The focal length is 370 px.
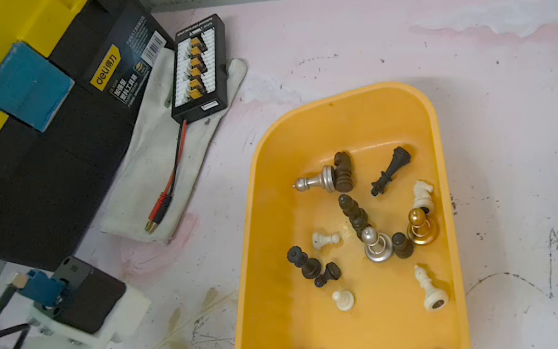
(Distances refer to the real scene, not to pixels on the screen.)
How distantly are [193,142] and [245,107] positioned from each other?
7.4 cm

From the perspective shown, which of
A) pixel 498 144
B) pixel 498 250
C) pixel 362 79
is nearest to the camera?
pixel 498 250

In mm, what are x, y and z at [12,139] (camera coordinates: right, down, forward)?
(-261, -28, 447)

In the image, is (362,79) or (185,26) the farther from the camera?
(185,26)

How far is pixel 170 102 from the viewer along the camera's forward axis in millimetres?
550

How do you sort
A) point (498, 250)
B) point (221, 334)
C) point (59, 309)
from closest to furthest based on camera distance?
point (59, 309), point (498, 250), point (221, 334)

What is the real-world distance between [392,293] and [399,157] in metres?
0.114

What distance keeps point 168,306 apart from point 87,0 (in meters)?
0.325

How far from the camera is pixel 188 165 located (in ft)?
1.567

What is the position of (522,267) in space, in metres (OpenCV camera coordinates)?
(0.184, 0.065, 0.244)

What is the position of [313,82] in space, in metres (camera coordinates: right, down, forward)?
(0.044, -0.098, 0.447)

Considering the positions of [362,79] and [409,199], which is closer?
[409,199]

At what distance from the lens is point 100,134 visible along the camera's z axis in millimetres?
525

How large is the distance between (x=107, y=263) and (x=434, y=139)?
0.405m

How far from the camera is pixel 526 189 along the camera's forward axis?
0.877ft

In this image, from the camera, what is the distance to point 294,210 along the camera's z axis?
1.202 ft

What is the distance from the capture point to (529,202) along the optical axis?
0.859 feet

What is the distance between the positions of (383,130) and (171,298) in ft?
0.891

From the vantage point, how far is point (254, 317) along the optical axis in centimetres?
28.9

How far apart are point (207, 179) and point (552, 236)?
1.189ft

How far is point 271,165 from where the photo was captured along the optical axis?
354 millimetres

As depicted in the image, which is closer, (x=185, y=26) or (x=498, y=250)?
(x=498, y=250)

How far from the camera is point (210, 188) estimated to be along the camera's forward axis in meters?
0.453
